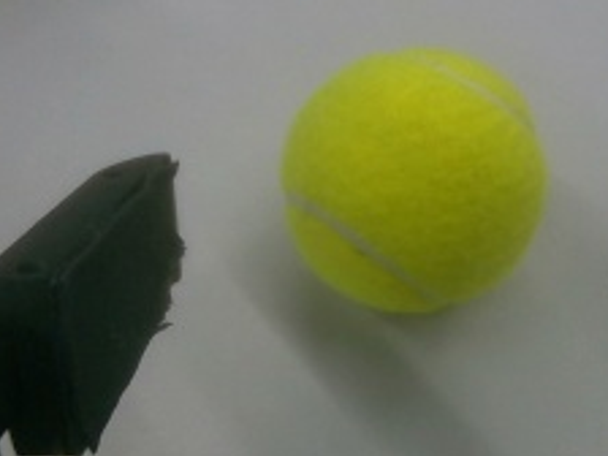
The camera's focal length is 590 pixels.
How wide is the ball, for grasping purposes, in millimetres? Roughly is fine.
62 mm.
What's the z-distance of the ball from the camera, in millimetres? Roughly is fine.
127 mm.
